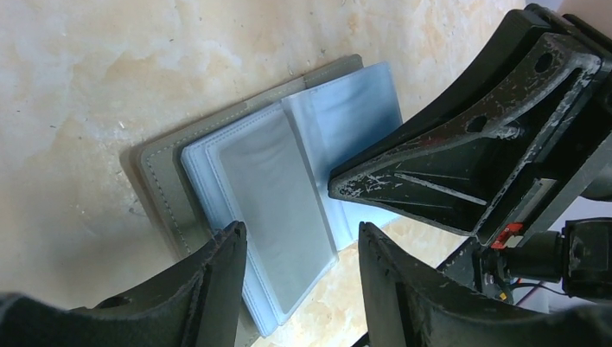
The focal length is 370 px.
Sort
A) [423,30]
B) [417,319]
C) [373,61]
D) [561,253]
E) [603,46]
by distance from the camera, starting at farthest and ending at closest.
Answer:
[561,253] → [423,30] → [373,61] → [603,46] → [417,319]

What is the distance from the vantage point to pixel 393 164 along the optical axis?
18.4cm

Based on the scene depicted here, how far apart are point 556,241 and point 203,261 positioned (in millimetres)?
460

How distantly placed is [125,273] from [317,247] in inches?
3.71

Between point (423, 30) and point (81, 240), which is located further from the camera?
point (423, 30)

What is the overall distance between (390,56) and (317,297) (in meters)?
0.180

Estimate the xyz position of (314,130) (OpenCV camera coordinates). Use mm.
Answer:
(4, -23, 198)

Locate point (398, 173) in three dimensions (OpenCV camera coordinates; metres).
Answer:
(0.046, 0.000, 0.187)

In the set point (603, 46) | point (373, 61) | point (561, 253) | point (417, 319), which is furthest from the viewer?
point (561, 253)

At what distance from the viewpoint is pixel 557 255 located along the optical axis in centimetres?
42.4

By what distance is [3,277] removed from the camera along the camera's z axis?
10.8 centimetres

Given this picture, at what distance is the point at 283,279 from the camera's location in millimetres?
175

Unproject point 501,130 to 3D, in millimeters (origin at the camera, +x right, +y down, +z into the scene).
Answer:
(83, -18, 158)

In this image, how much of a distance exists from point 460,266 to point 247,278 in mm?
298

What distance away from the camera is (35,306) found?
3.7 cm

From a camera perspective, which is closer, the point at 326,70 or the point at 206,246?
the point at 206,246

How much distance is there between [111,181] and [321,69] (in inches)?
5.19

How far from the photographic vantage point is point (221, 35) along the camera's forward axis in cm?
16.8

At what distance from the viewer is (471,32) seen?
1.364 feet

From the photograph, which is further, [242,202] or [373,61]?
[373,61]

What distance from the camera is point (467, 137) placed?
0.162 m

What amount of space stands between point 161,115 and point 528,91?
144 millimetres

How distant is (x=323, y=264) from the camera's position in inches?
7.89
